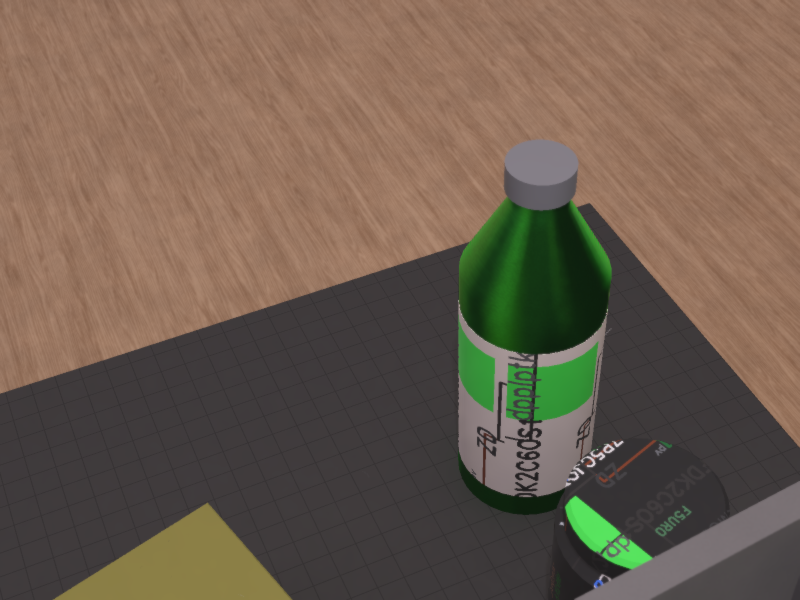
> Is the spot at x=396, y=77 more in the foreground than the bottle at pixel x=530, y=336?
nope
> Distance of the spot at x=769, y=150 from the lens, in inches?
I'd say 90.1 in.
> Estimate depth: the jar at pixel x=629, y=511. (in inches)
About 19.8 in.
> Which is at a greater distance from the camera, the spot at x=617, y=311 or the spot at x=528, y=430?
The spot at x=617, y=311 is further away.
> Quick one: how much further out is the spot at x=301, y=254 than the spot at x=171, y=544, in inches?
The gap is 62.1 in.
